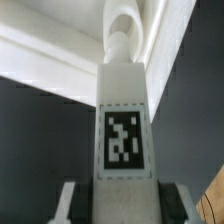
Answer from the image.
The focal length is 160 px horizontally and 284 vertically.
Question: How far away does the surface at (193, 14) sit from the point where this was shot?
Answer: 15.9 centimeters

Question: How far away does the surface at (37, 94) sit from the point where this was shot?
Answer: 18.4 centimeters

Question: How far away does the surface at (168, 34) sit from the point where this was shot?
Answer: 13.2 centimeters

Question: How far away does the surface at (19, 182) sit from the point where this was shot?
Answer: 24.4 centimeters

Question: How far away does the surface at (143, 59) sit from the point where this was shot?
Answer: 14.1 centimeters

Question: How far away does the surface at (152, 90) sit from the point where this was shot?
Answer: 15.4 centimeters

